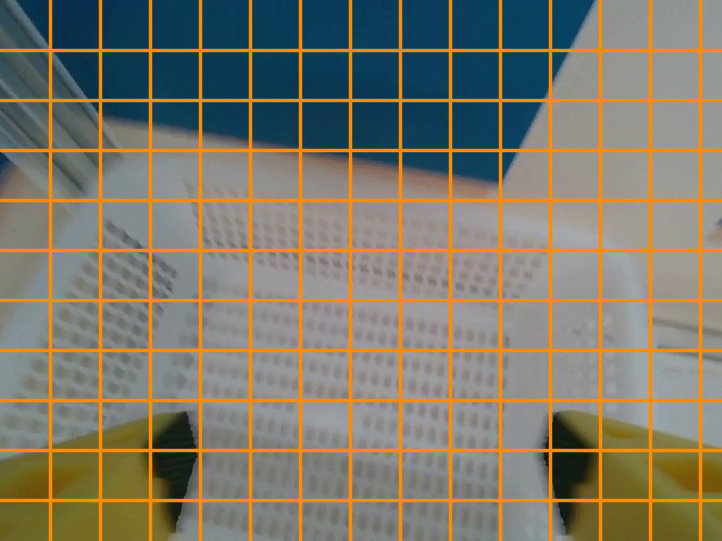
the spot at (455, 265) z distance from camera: 30.1 centimetres
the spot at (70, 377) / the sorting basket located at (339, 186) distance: 19.9 centimetres
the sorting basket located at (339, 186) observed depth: 28.1 centimetres
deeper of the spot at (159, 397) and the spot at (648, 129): The spot at (159, 397)
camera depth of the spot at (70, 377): 26.3 centimetres
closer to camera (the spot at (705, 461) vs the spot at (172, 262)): The spot at (705, 461)
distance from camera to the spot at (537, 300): 30.7 centimetres
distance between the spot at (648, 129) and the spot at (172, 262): 30.9 centimetres
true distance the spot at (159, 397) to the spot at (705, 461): 32.3 centimetres
